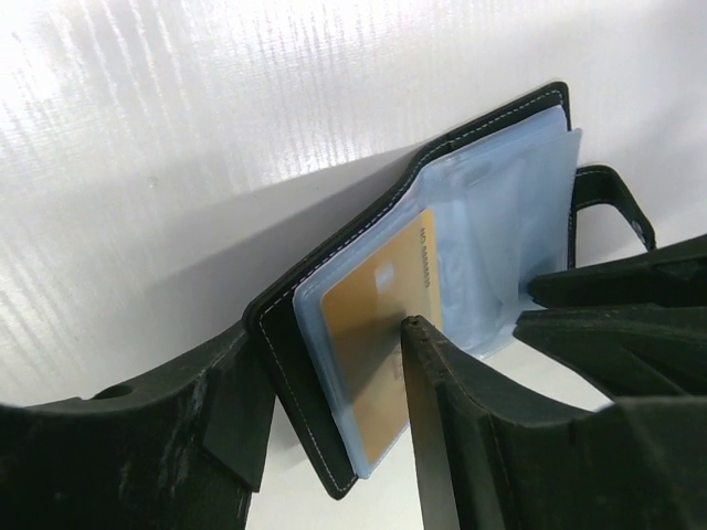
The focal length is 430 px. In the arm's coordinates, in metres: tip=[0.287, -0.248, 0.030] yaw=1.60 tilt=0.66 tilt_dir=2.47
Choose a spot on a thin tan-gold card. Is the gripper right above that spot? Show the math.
Thin tan-gold card: at (393, 286)
Spot straight below the gripper: (337, 324)
Gap right in the picture: about 0.015 m
Gap up in the picture: about 0.016 m
Picture right, in the arm's axes = (cos(yaw), sin(yaw)) = (cos(1.60), sin(1.60)) = (-0.029, 1.000)
Picture up, in the arm's axes = (-sin(yaw), cos(yaw)) = (-1.000, -0.029)
Move = gap right * picture right + gap up * picture up = 0.015 * (-0.029, 1.000) + 0.016 * (-1.000, -0.029) = (-0.016, 0.015) m
Target = tip + move = (0.287, -0.248) + (-0.016, 0.015) = (0.271, -0.233) m
Length of the move = sqrt((-0.016)^2 + 0.015^2) = 0.022 m
Lined up (within 0.02 m)? 0.022 >= 0.02, so no
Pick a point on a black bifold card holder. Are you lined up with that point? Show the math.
Black bifold card holder: at (477, 220)
Spot straight below the gripper: (337, 324)
Gap right in the picture: about 0.059 m
Gap up in the picture: about 0.029 m
Picture right, in the arm's axes = (cos(yaw), sin(yaw)) = (cos(1.60), sin(1.60)) = (-0.029, 1.000)
Picture up, in the arm's axes = (-sin(yaw), cos(yaw)) = (-1.000, -0.029)
Move = gap right * picture right + gap up * picture up = 0.059 * (-0.029, 1.000) + 0.029 * (-1.000, -0.029) = (-0.031, 0.058) m
Target = tip + move = (0.287, -0.248) + (-0.031, 0.058) = (0.256, -0.190) m
Length of the move = sqrt((-0.031)^2 + 0.058^2) = 0.066 m
Lined up (within 0.02 m)? 0.066 >= 0.02, so no
